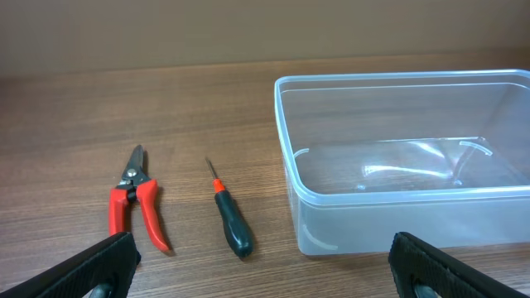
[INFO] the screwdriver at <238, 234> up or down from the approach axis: down
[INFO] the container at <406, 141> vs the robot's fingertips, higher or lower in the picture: higher
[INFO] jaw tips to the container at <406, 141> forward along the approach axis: 27.3 centimetres
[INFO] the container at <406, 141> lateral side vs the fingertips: right
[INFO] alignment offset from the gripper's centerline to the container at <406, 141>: right by 19.8 centimetres, down by 8.4 centimetres
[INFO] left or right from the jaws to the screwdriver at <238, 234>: left
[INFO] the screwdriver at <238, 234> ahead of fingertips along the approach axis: 11.7 centimetres
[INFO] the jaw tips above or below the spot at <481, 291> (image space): above
